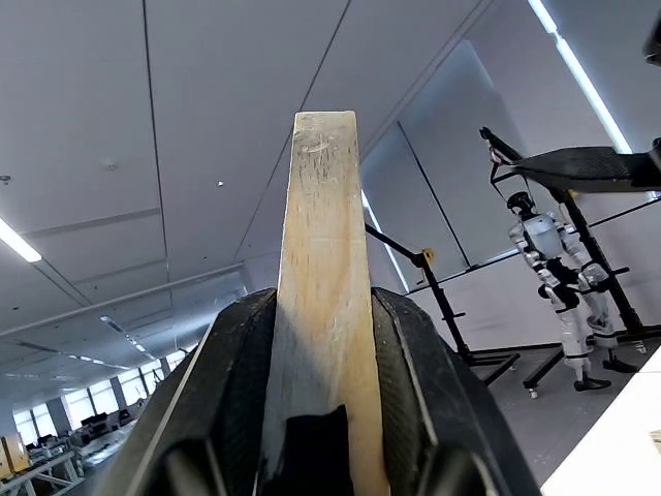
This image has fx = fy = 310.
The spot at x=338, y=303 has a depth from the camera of 8.4 cm.
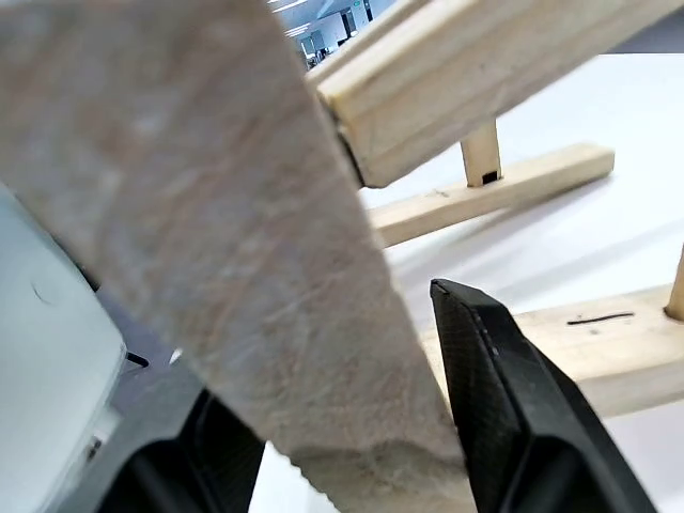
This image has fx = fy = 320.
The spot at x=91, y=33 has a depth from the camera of 3.8 cm.
